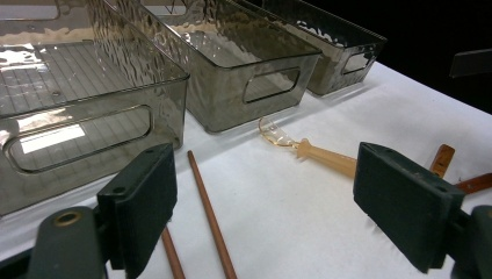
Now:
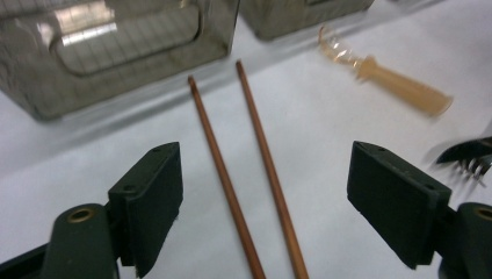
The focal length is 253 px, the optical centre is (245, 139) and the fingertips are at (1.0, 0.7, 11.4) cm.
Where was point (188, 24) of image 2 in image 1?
[142, 123]
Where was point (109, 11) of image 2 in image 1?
[68, 116]
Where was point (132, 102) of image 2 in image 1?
[84, 196]
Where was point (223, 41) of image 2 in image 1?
[175, 135]
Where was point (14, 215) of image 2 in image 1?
out of view
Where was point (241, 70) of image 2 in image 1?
[192, 158]
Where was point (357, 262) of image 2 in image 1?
out of view
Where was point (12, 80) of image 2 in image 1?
out of view
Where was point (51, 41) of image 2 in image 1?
[6, 143]
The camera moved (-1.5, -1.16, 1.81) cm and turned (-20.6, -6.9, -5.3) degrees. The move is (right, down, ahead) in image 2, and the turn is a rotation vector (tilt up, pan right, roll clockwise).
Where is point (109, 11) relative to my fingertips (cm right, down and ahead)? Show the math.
Match in image 1: (68, 116)
Lens distortion: small
Without the rotation = (68, 116) rotated by (20.6, 6.9, 5.3) degrees = (101, 6)
Disparity in x = 101 - 109 = -8 px, too small to triangulate
Depth ≈ 12.5 cm
Right of the camera = (x - centre x) · depth / focal length = (109 - 245) · 12.5 / 253 = -6.7 cm
Down from the camera = (y - centre y) · depth / focal length = (11 - 139) · 12.5 / 253 = -6.3 cm
From the fingertips = (right, down, depth) - fingertips = (-6.7, -6.3, 12.5) - (1.0, 0.7, 11.4) = (-7.7, -7.0, 1.1) cm
Is that point where the fingertips would close? no
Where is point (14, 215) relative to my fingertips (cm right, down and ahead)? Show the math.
Match in image 1: out of view, so can't triangulate
Depth ≈ 13.7 cm
Right of the camera ≈ -12.7 cm
Down from the camera ≈ 4.1 cm
From the fingertips = (right, down, depth) - fingertips = (-12.7, 4.1, 13.7) - (1.0, 0.7, 11.4) = (-13.7, 3.4, 2.3) cm
Is that point where the fingertips would close? no
